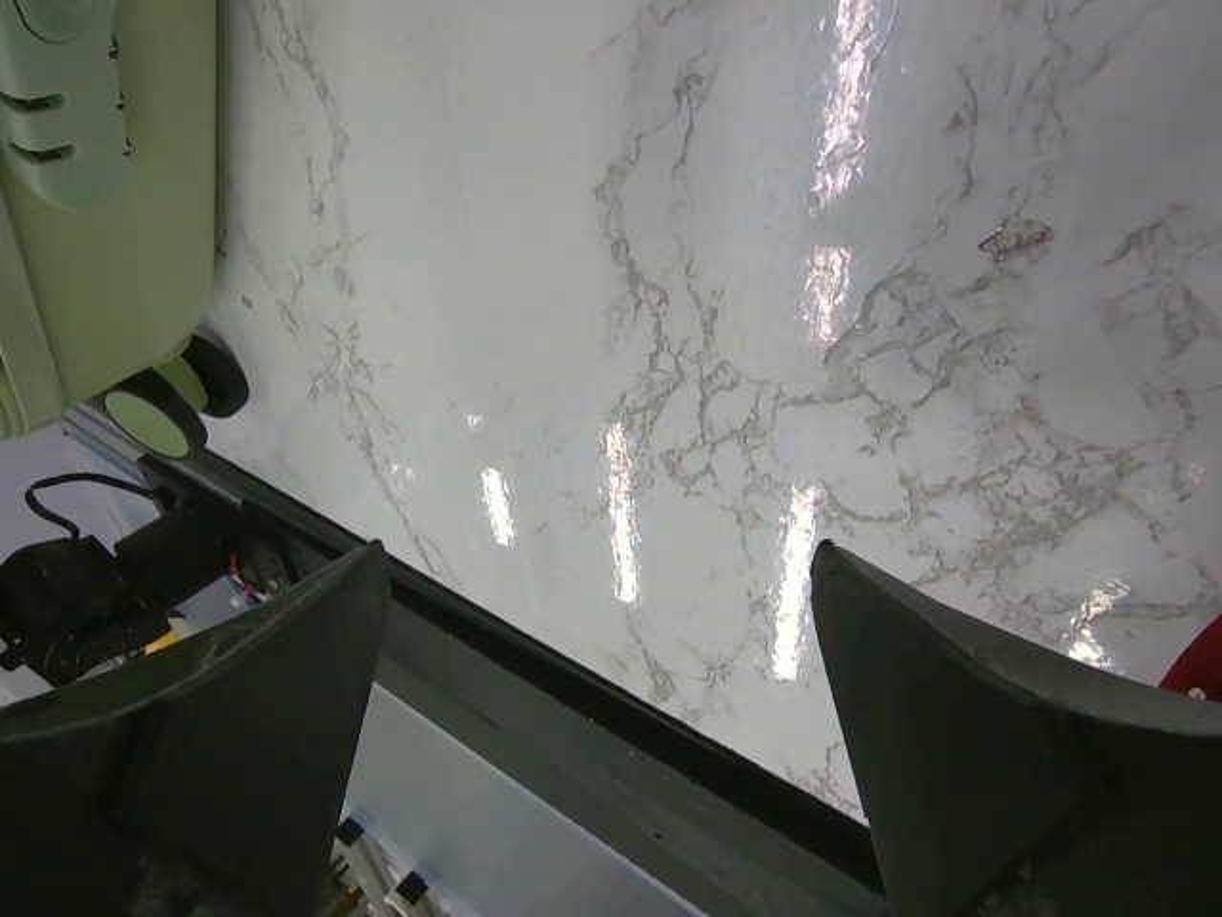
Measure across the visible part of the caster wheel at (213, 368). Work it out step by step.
Real span ≈ 4.3 cm
Edge pixels: (205, 339), (227, 414)
Span in pixels = √((227 − 205)² + (414 − 339)²) = 78 px
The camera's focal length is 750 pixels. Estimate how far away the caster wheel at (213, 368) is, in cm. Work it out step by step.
Distance = focal length × real span ÷ span in pixels = 750 × 4.3 ÷ 78 = 41.3 cm
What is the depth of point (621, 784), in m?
0.383
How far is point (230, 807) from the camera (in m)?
0.087
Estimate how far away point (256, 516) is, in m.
0.513
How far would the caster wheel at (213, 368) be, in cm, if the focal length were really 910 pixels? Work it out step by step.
Distance = focal length × real span ÷ span in pixels = 910 × 4.3 ÷ 78 = 50.2 cm
